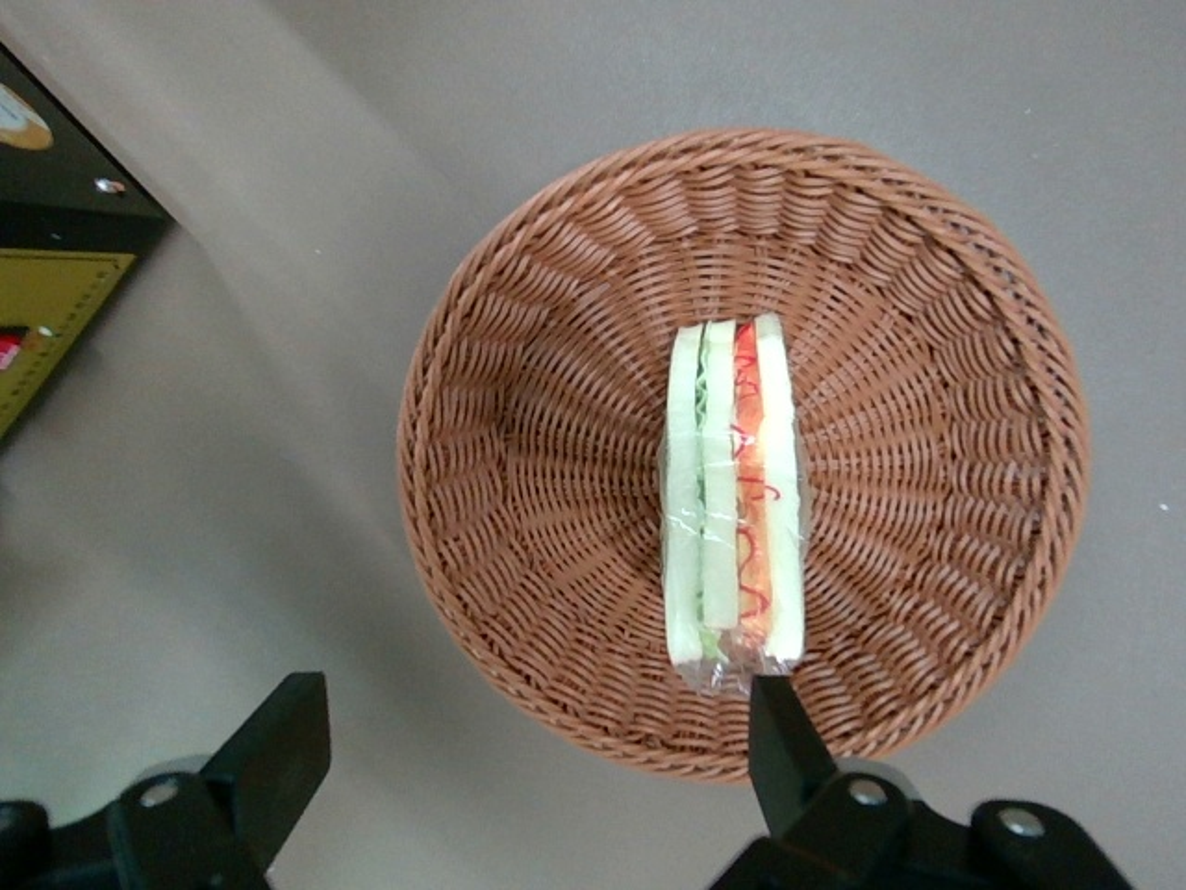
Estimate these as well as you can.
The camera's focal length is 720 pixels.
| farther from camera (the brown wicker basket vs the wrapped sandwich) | The brown wicker basket. |
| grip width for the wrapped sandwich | 5 centimetres. |
